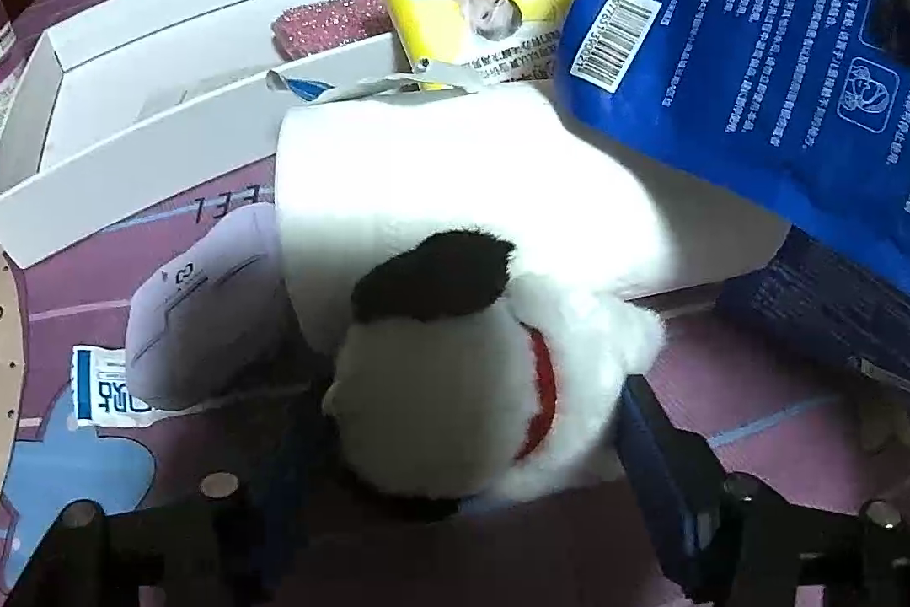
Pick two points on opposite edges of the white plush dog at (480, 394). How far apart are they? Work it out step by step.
Real size ≈ 5.3 cm
Opposite edges: (443, 498), (523, 275)
Apparent size = √((523 - 443)² + (498 - 275)²) = 237 px
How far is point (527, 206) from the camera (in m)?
0.118
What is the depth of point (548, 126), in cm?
12.8
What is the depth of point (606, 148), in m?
0.126
